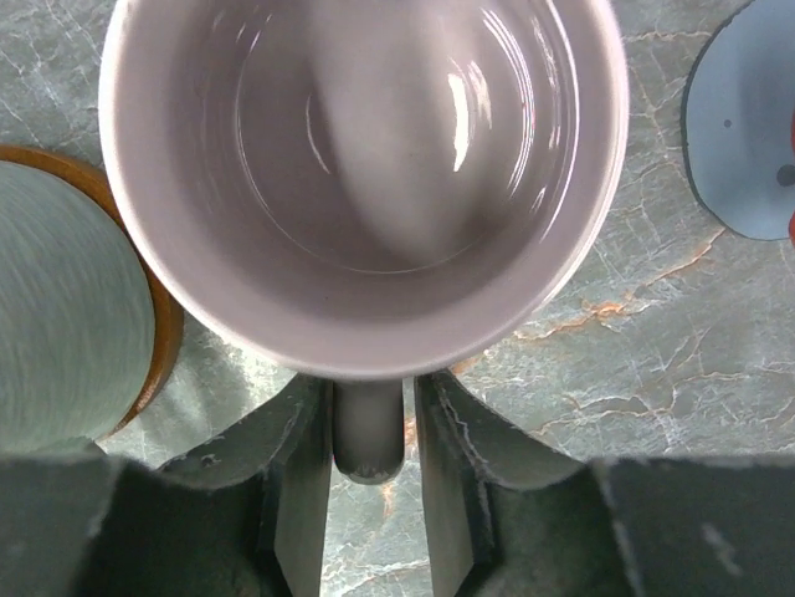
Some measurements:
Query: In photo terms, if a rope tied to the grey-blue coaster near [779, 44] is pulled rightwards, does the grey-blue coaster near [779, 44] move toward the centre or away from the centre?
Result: away from the centre
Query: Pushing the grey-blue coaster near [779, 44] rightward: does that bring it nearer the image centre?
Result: no
